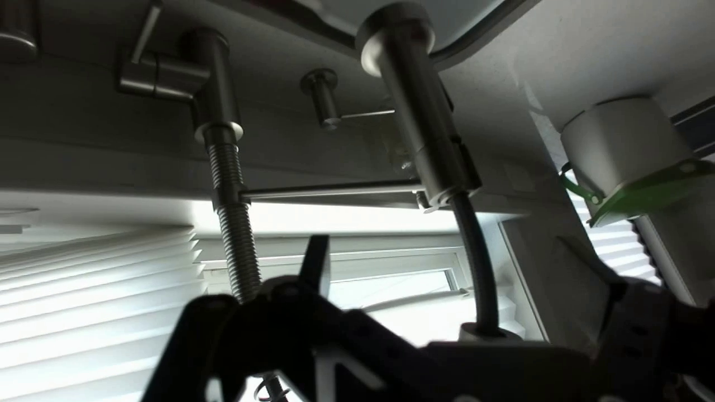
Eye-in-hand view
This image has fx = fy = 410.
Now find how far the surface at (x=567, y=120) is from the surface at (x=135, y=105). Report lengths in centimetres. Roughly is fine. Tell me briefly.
About 85 cm.
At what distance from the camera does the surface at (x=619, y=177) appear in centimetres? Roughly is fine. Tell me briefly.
Estimated at 80 cm.
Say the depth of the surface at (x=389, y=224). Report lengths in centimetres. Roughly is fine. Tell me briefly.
It's about 72 cm away.
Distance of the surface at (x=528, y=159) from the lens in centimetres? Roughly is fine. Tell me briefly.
Somewhere near 109 cm.
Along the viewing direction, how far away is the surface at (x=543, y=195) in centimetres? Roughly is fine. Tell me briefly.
110 cm.
